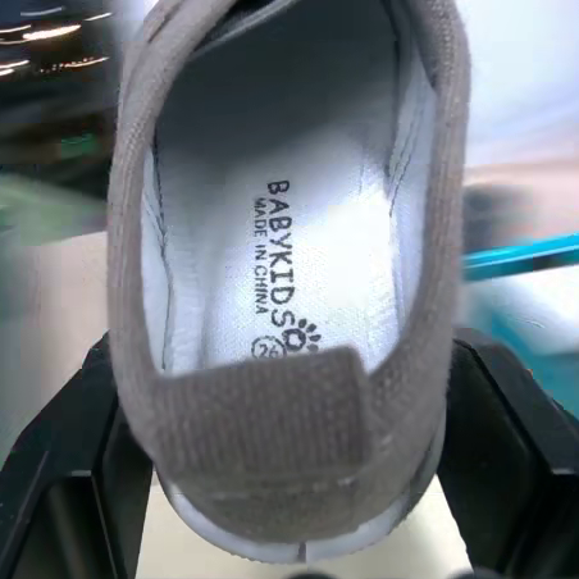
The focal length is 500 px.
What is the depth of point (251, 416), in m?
0.05
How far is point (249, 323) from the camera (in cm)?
10.0
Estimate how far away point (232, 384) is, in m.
0.06
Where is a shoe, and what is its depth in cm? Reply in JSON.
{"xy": [287, 178], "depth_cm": 10.7}
